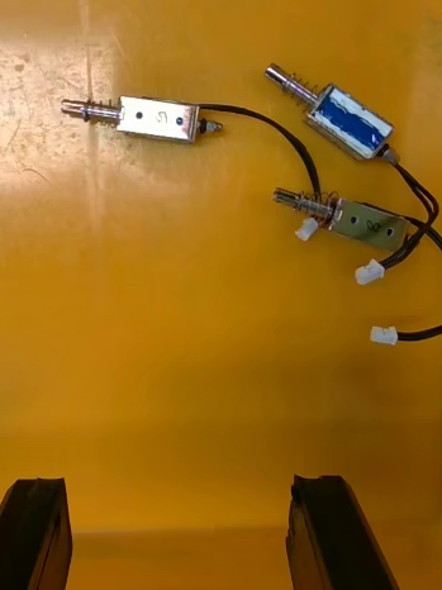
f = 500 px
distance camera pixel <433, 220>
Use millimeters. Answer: Approximately 211 mm
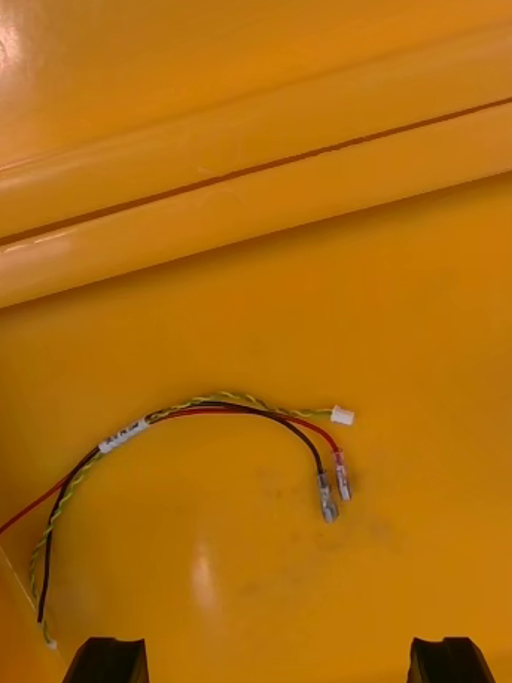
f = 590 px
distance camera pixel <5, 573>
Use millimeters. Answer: Approximately 263 mm
